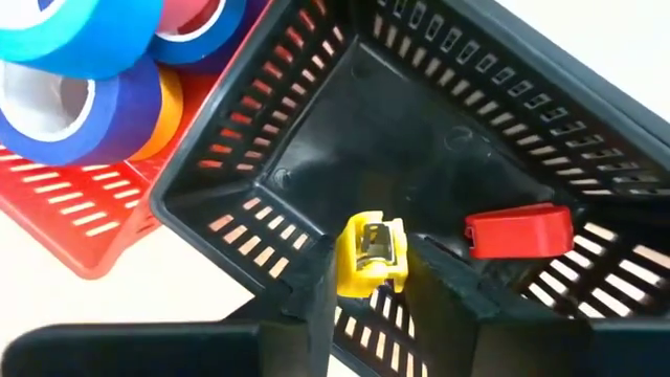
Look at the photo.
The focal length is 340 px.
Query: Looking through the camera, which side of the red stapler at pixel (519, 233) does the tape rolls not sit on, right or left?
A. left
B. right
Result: B. right
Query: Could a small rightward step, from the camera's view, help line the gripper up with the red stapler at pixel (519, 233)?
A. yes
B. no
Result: A. yes
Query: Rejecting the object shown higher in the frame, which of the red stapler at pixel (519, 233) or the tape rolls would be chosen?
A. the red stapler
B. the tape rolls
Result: A. the red stapler
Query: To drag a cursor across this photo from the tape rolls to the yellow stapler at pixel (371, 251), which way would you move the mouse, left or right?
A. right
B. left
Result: A. right
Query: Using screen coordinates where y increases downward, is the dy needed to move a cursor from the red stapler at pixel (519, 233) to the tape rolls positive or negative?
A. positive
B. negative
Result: B. negative
